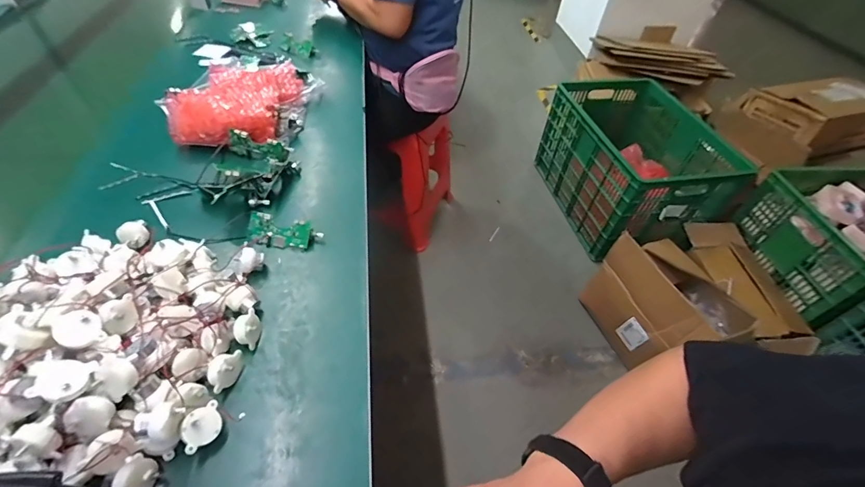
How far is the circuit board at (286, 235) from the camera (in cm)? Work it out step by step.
Endpoints: (248, 222), (322, 237)
Physical span ≈ 10.6 cm
Span in pixels = sqrt((322 - 248)^2 + (237 - 222)^2) = 76 px
Focal length ≈ 390 px
Distance from the camera = focal length * physical span / span in pixels = 390 * 10.6 / 76 = 54.4 cm
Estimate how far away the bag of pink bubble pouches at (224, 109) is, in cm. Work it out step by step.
Endpoints: (158, 102), (306, 94)
Physical span ≈ 26.8 cm
Span in pixels = sqrt((306 - 158)^2 + (102 - 94)^2) = 148 px
Distance from the camera = focal length * physical span / span in pixels = 390 * 26.8 / 148 = 70.6 cm
